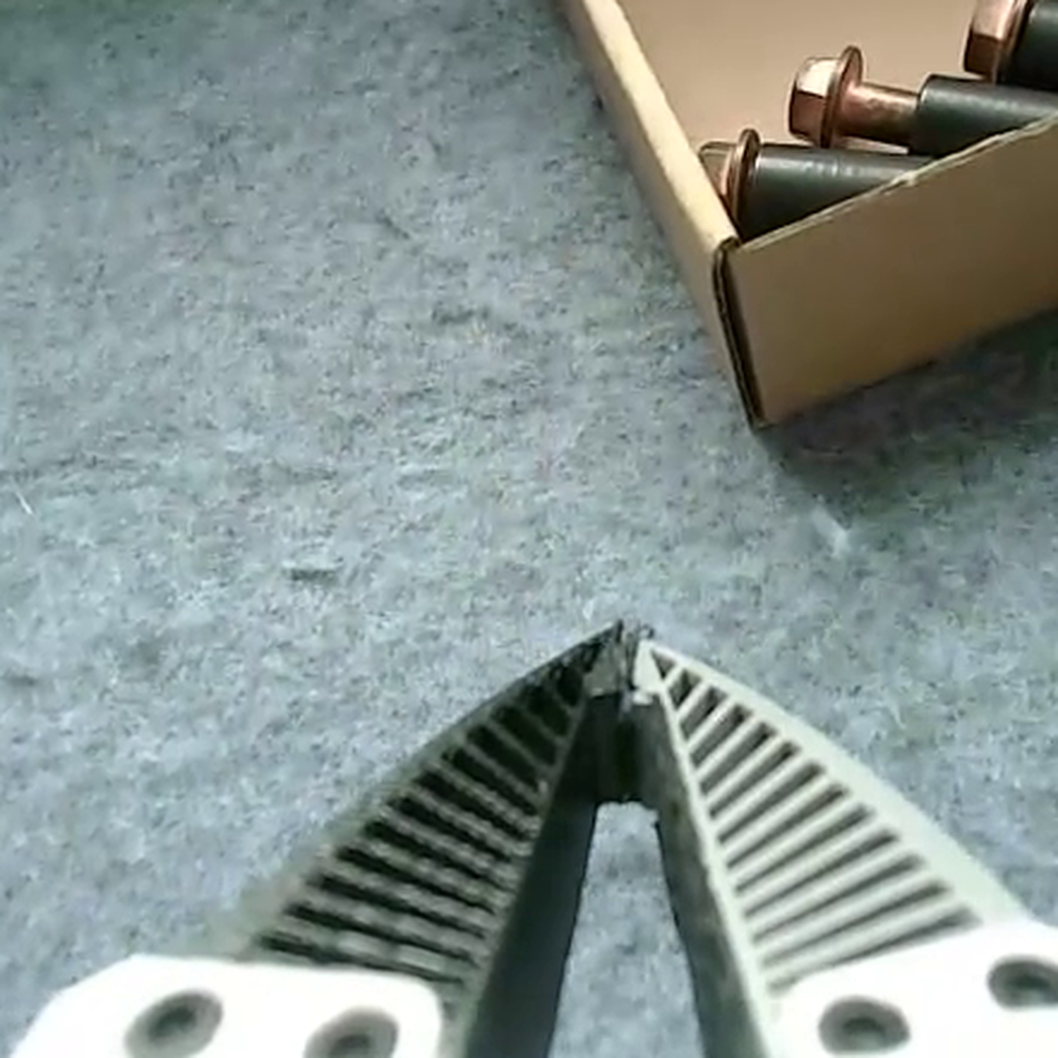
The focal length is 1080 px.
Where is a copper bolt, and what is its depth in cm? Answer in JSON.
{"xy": [836, 109], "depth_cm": 19.5}
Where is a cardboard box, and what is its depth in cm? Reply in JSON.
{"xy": [696, 15], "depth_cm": 23.1}
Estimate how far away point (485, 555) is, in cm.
19.0
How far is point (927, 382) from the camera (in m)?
0.19
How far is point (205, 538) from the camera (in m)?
0.20
